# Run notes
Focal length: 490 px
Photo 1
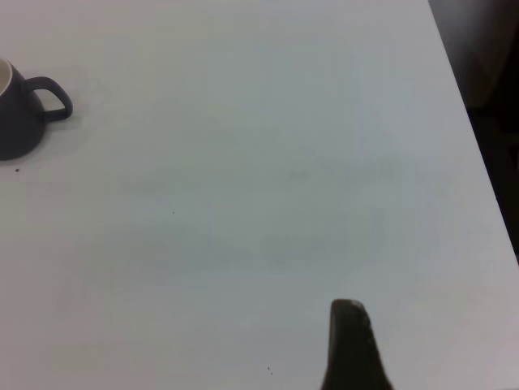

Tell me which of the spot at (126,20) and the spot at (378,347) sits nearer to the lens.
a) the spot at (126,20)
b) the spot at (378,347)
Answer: b
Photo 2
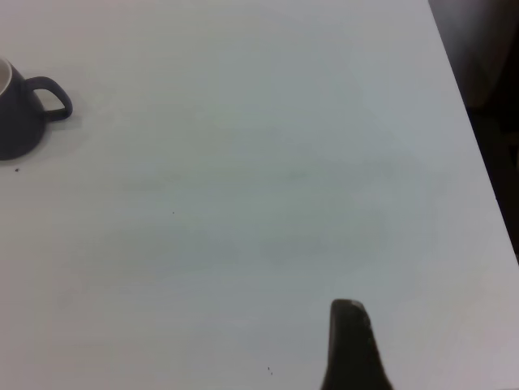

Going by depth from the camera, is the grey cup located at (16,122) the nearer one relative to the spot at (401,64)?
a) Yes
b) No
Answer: a
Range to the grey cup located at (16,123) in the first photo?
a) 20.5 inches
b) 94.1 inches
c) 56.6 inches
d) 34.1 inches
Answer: a
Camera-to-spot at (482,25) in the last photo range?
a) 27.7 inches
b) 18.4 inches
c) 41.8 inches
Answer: c
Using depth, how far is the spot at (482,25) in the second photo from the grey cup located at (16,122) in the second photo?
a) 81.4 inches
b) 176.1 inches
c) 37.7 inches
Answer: c
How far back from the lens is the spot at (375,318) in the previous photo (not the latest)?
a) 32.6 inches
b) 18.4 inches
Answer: b
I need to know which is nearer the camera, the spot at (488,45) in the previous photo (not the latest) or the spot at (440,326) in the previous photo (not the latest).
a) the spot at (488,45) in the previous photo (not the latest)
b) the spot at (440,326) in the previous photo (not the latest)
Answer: b
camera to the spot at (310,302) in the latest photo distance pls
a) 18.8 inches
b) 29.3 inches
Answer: a
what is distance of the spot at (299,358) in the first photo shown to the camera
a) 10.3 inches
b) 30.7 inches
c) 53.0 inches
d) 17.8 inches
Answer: d
